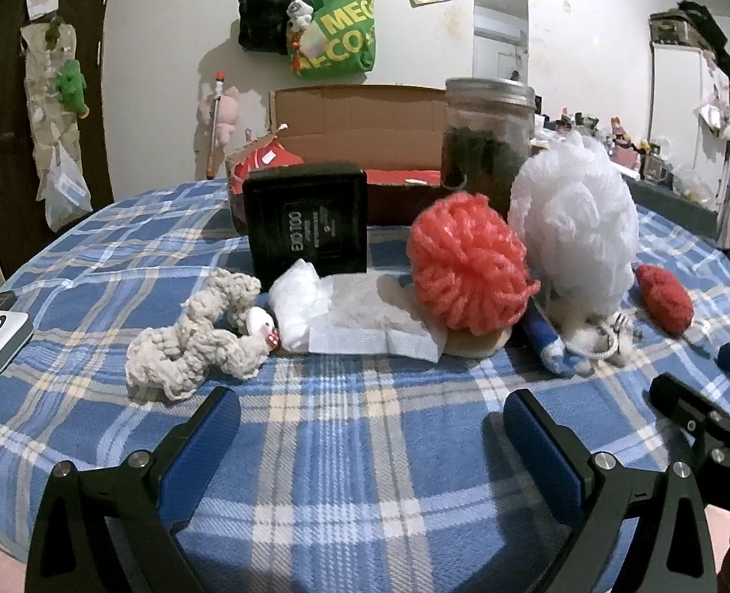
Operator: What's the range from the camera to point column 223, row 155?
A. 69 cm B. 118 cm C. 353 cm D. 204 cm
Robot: B
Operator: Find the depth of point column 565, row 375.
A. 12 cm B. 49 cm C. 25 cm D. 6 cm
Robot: A
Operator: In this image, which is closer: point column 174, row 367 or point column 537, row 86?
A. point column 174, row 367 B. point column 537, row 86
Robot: A
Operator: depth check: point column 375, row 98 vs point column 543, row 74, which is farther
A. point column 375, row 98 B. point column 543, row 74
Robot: B
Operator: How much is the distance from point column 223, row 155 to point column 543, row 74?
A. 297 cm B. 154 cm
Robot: B
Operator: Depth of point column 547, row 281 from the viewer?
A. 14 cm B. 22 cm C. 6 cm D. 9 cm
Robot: A
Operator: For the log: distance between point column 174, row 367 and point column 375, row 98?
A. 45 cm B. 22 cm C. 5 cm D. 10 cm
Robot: A
